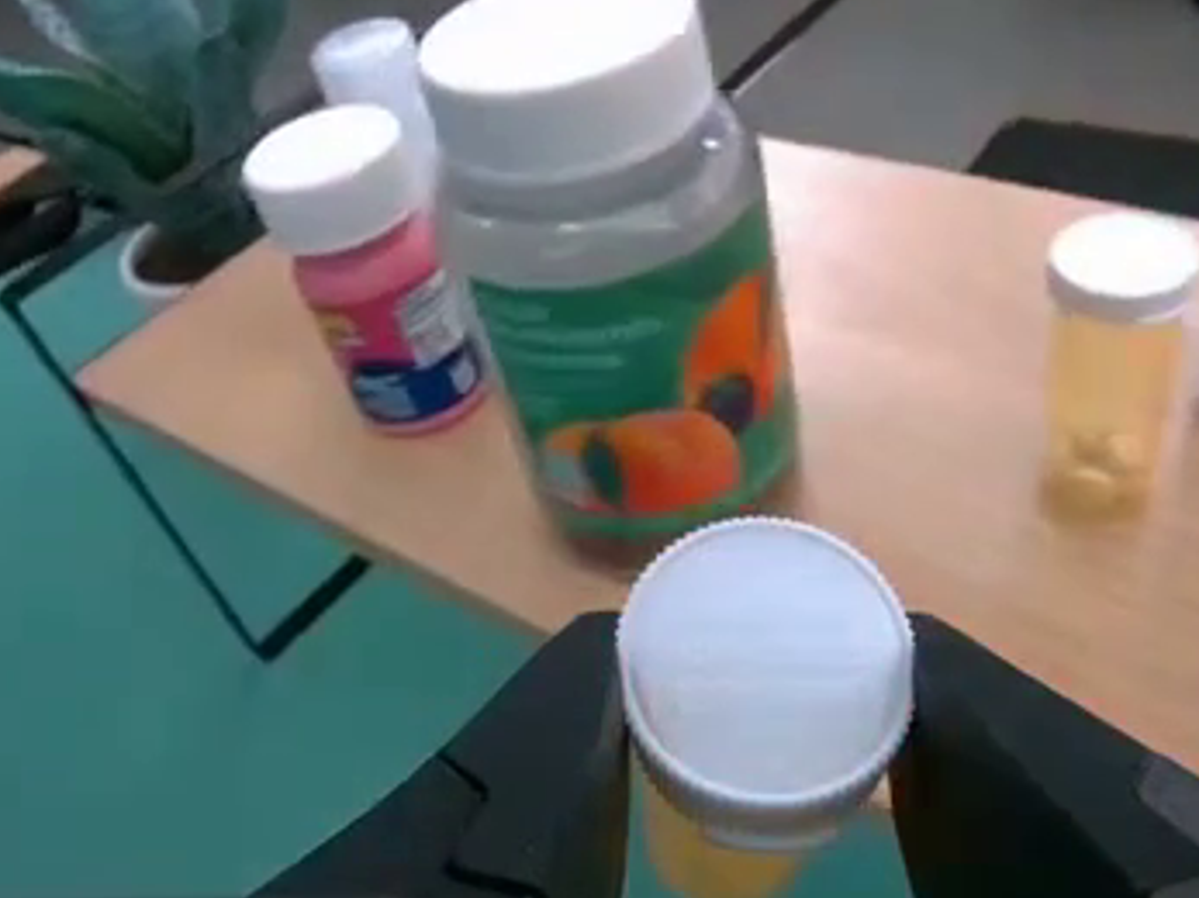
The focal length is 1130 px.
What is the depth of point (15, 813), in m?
0.376
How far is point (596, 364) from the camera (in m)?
0.202
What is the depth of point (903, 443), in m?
0.255
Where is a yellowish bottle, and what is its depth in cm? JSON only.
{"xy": [1124, 264], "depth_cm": 20.1}
